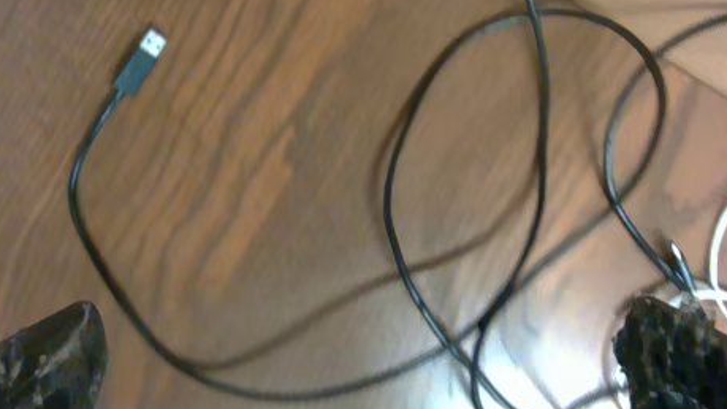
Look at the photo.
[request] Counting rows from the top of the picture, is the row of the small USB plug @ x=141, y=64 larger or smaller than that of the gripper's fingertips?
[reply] smaller
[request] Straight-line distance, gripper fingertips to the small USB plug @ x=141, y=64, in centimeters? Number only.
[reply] 26.5
